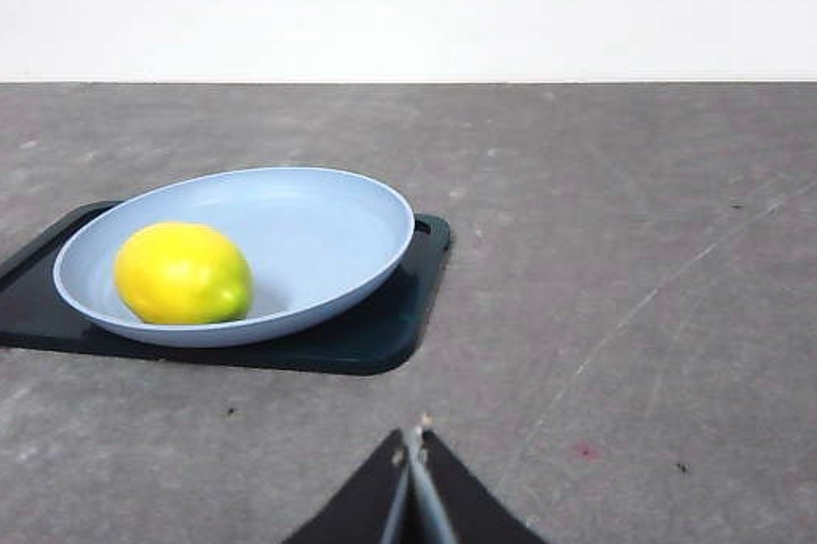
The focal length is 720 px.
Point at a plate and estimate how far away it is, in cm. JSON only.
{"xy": [323, 235], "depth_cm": 45.3}
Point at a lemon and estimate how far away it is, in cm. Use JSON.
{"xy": [181, 272], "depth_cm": 33.7}
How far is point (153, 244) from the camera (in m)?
0.35
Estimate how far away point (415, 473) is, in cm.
11.0
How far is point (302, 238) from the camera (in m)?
0.45
